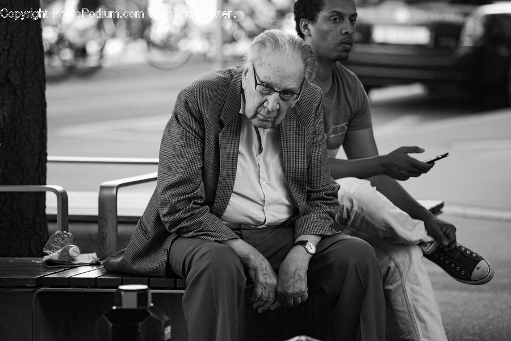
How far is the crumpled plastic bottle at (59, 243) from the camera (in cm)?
754.7
